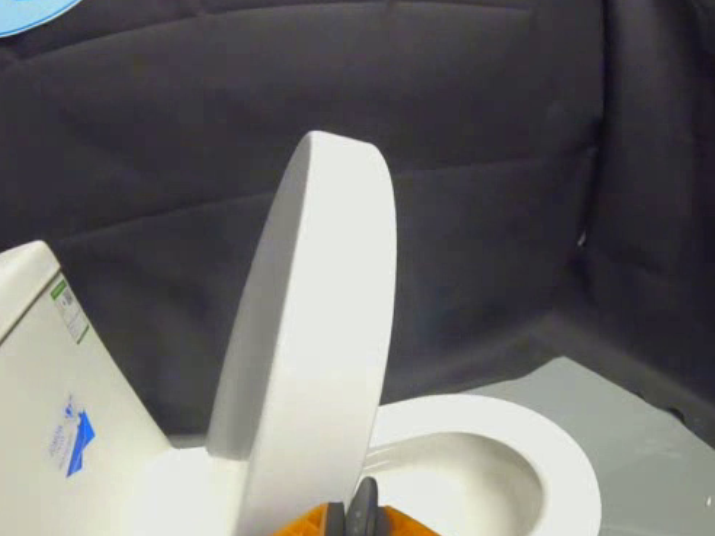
- how far away is the grey floor panel at (x=692, y=487) from the camera in this shot
If something is missing from the image, reply missing.
- 29.4 inches.
- is the open bowl more distant from the lens than point (x=507, y=53)
If something is missing from the image, reply missing.
- Nope.
- Point (x=669, y=199) closer than point (x=90, y=472)?
- Nope.
